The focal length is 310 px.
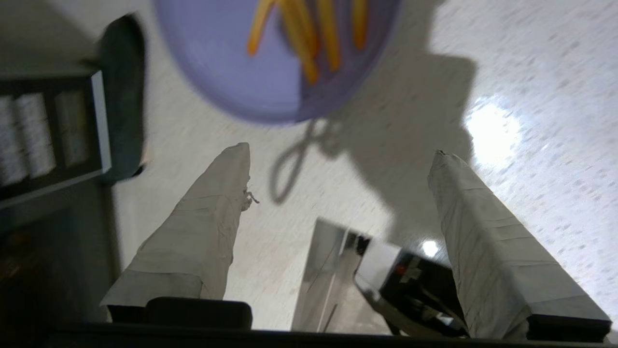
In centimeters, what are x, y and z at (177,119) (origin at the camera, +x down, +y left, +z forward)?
(-5.5, 13.1, 30.3)

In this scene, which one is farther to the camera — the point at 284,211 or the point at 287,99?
the point at 284,211

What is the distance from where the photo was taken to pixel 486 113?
0.688ft

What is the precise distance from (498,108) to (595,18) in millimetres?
65

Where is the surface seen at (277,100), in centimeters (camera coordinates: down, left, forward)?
(-6.0, 2.7, 24.9)

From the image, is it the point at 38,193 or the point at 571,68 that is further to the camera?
the point at 38,193

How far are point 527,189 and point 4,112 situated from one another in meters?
0.379

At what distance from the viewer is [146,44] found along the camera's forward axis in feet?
0.938

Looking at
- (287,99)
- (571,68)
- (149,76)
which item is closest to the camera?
(571,68)

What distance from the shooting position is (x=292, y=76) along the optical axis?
0.797ft

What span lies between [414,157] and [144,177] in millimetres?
292

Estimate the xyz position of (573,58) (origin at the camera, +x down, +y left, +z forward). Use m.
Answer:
(-0.070, -0.157, 0.183)

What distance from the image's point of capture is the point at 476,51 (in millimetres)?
200

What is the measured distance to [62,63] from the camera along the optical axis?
0.261 meters

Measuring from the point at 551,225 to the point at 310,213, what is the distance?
0.185 m

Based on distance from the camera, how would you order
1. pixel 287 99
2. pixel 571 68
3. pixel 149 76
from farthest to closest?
pixel 149 76
pixel 287 99
pixel 571 68

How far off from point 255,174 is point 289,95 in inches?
3.41

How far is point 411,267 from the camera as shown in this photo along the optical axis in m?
0.271

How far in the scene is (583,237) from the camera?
21.3 cm

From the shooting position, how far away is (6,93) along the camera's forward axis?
221mm

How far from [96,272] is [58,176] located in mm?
171

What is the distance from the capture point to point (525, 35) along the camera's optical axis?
188 millimetres

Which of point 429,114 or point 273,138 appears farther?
point 273,138
